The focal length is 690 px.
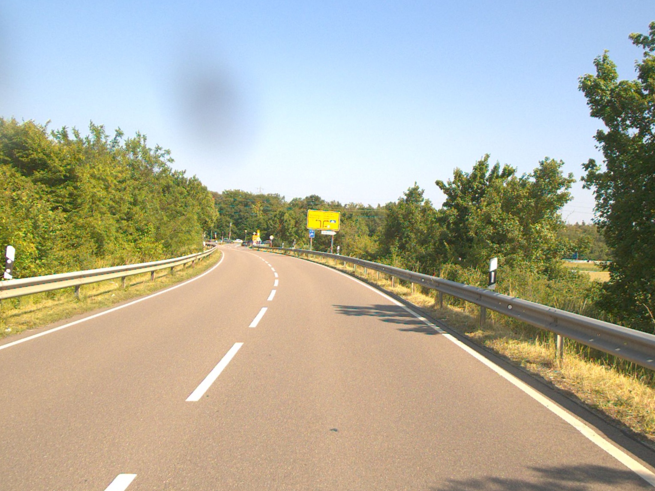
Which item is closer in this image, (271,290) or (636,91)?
(636,91)

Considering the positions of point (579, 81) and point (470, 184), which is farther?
point (470, 184)

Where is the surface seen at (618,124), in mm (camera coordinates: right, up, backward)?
(5437, 2154, -12845)

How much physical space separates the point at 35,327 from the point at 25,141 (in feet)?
44.8

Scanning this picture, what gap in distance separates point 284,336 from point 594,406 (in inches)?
227

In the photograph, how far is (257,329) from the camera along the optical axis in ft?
40.2

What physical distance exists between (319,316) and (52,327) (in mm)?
5131

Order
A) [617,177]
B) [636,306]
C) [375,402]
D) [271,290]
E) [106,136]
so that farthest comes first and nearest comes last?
1. [106,136]
2. [271,290]
3. [617,177]
4. [636,306]
5. [375,402]

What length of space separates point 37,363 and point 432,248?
74.3 feet

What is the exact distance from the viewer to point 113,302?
16.9 m

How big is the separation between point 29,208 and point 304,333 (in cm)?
1150

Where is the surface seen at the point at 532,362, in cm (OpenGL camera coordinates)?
(264, -144, -888)

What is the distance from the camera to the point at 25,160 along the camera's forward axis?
78.0ft

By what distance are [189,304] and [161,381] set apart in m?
9.29

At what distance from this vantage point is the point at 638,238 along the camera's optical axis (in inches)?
478

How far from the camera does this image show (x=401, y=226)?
48145 millimetres

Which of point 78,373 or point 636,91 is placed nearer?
point 78,373

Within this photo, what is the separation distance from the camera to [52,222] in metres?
21.7

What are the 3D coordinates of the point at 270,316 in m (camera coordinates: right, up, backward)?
(-1.17, -1.39, -14.19)

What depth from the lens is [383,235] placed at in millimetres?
51306

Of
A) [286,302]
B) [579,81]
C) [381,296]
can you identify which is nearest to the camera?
[579,81]

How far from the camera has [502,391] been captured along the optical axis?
713 centimetres

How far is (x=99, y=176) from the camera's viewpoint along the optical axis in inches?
1188
